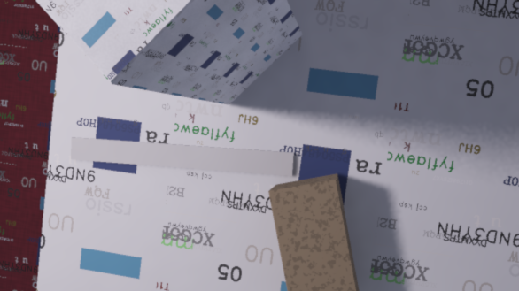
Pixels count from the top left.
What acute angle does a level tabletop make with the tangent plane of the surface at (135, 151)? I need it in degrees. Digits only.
0

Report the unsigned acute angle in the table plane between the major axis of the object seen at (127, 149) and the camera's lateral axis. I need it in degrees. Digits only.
3

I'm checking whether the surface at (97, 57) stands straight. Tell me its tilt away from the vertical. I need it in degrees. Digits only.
90

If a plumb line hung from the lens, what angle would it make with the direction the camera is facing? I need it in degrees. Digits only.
10

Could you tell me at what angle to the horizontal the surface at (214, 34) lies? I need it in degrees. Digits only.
90

